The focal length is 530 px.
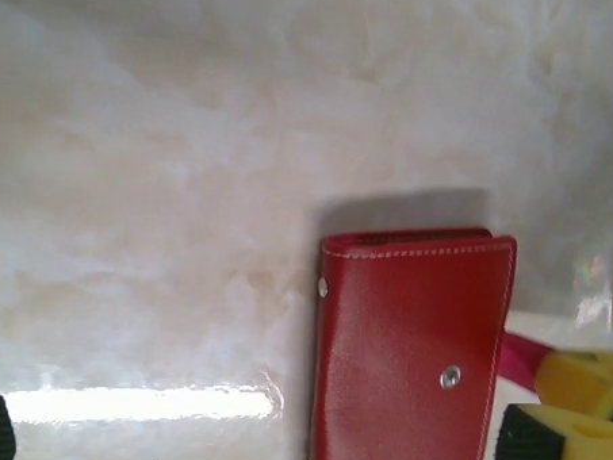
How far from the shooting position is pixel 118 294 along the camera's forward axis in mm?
153

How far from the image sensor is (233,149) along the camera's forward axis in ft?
0.53

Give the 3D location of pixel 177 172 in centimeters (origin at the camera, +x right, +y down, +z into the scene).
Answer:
(-3.8, -1.7, 15.4)

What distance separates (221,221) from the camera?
165 mm

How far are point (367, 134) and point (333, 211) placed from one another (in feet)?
0.09

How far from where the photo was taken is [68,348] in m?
0.15

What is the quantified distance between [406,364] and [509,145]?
9.8 cm

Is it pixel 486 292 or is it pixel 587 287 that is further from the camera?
pixel 587 287

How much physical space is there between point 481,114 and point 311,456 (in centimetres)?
14.3

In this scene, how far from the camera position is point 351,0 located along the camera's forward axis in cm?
17.0

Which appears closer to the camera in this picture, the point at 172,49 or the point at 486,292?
the point at 172,49

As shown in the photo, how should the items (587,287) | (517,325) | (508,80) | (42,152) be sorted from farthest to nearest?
1. (587,287)
2. (517,325)
3. (508,80)
4. (42,152)

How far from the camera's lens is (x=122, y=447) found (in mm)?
165

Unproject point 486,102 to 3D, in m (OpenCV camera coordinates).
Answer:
(0.068, -0.048, 0.210)

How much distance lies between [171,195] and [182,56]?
0.04m

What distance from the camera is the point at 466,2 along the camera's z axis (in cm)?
19.3

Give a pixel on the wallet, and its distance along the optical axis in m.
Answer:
(409, 364), 0.194 m

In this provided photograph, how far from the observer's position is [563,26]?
0.22 metres
